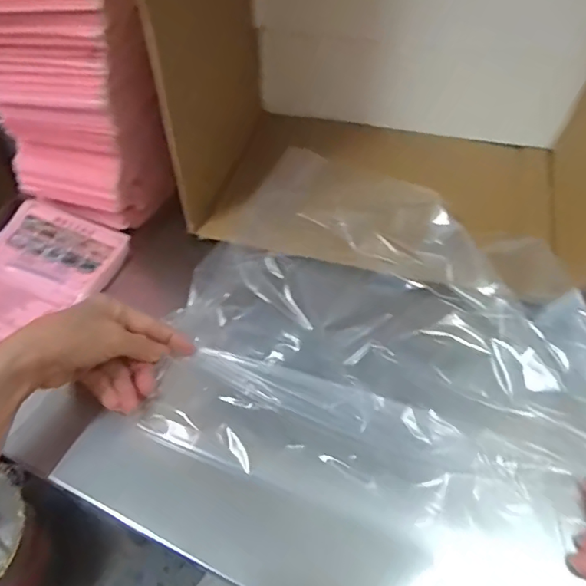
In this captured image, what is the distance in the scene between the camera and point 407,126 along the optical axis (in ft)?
2.174

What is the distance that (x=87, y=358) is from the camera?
38.0cm

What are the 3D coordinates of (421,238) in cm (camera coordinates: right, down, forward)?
(11.9, -4.9, 50.0)

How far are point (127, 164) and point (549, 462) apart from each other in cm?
43.9

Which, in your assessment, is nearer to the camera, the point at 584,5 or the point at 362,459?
the point at 362,459

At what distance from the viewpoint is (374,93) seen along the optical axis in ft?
2.130

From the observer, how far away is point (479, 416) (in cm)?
41.2

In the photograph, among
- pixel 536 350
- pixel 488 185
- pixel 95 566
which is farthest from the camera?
pixel 95 566

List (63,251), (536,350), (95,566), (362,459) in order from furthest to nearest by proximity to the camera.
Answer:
(95,566) > (63,251) > (536,350) > (362,459)

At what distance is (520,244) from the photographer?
1.661 ft

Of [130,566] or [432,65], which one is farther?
[130,566]

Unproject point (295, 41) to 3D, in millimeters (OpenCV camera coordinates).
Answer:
(1, -288, 618)

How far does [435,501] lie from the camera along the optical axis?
371 millimetres

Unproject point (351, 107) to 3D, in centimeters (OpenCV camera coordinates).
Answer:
(7.0, -22.6, 66.1)

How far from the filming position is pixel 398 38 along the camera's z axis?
2.021 feet

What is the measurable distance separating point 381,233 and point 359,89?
0.234m

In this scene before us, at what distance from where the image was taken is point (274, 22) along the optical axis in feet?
1.974

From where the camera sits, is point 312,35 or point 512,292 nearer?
point 512,292

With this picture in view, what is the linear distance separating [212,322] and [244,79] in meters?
0.435

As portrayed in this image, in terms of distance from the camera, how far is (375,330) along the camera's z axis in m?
0.433

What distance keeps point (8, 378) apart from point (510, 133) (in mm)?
588

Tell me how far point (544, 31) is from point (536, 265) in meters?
0.266

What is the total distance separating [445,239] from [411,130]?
8.85 inches
